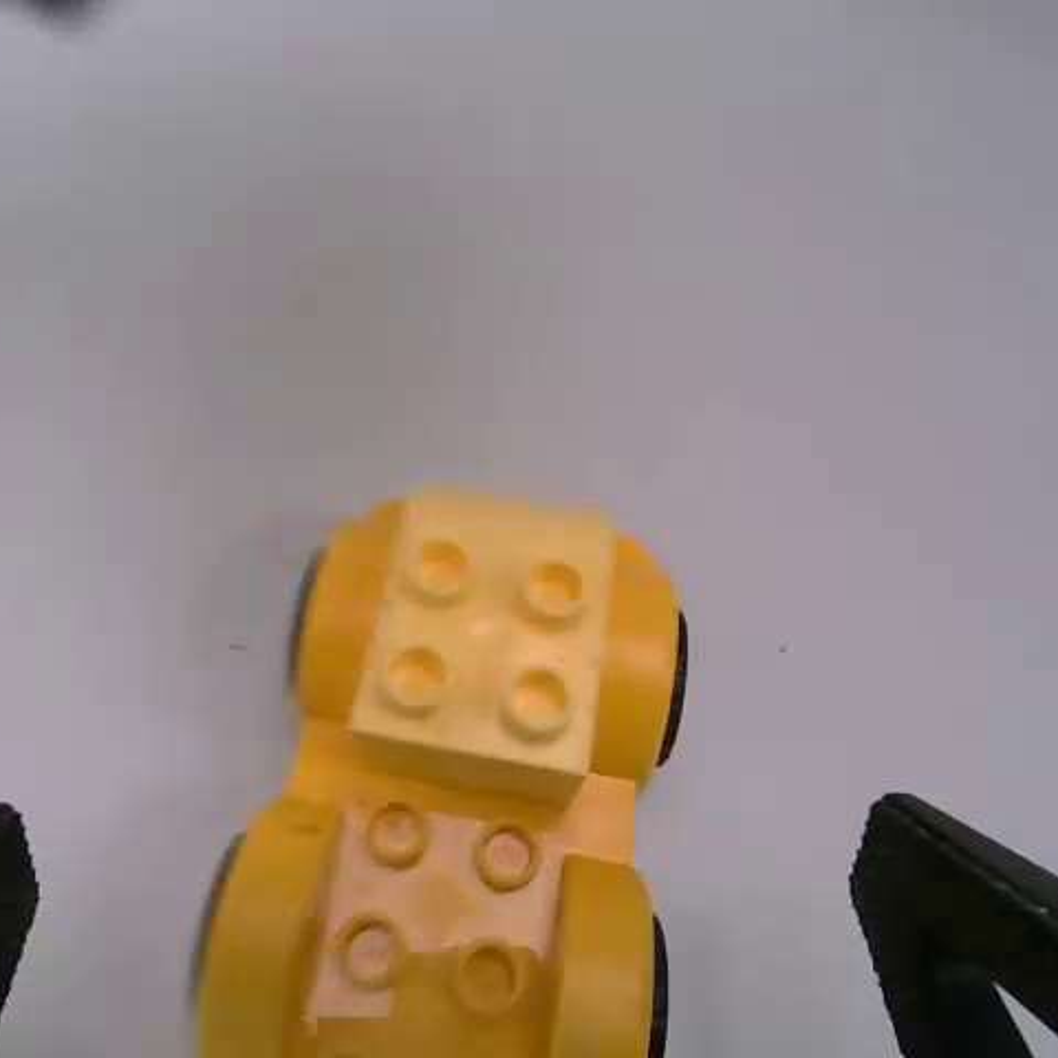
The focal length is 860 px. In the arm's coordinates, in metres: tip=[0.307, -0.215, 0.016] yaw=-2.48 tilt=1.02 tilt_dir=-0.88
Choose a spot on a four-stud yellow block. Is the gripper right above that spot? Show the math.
Four-stud yellow block: at (479, 629)
Where the gripper would land: (455, 889)
Offset right in the image ≈ 0.005 m
Offset up in the image ≈ 0.032 m
Image right, in the arm's axes = (cos(yaw), sin(yaw)) = (cos(-2.48), sin(-2.48)) = (-0.789, -0.614)
Image up, in the arm's axes = (-sin(yaw), cos(yaw)) = (0.614, -0.789)
Move = offset right × image right + offset up × image up = 0.005 × (-0.789, -0.614) + 0.032 × (0.614, -0.789) = (0.016, -0.028) m
Target = tip + move = (0.307, -0.215) + (0.016, -0.028) = (0.323, -0.243) m
Length of the move = √(0.016² + (-0.028)²) = 0.032 m
Lined up (within 0.02 m)? 0.032 ≥ 0.02, so no
